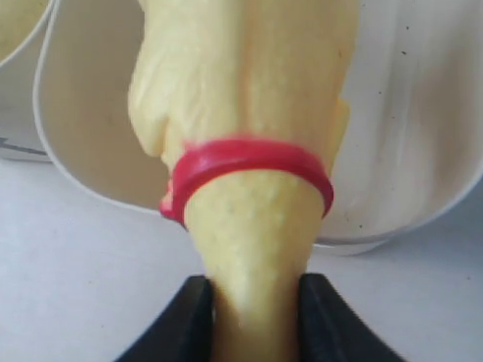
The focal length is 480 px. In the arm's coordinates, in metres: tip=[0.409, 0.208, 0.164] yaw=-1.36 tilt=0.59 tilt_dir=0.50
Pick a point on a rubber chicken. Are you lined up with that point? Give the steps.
Rubber chicken: at (249, 43)
Going straight down, the gripper lands at: (253, 308)
Offset right in the picture ≈ 0.002 m
Offset up in the picture ≈ 0.060 m
Picture right, in the arm's axes = (cos(yaw), sin(yaw)) = (cos(-1.36), sin(-1.36)) = (0.209, -0.978)
Picture up, in the arm's axes = (-sin(yaw), cos(yaw)) = (0.978, 0.209)
Move = offset right × picture right + offset up × picture up = 0.002 × (0.209, -0.978) + 0.060 × (0.978, 0.209) = (0.059, 0.011) m
Target = tip + move = (0.409, 0.208) + (0.059, 0.011) = (0.468, 0.219) m
Distance to move = √(0.059² + 0.011²) = 0.060 m
Lined up (within 0.02 m)? 0.060 ≥ 0.02, so no
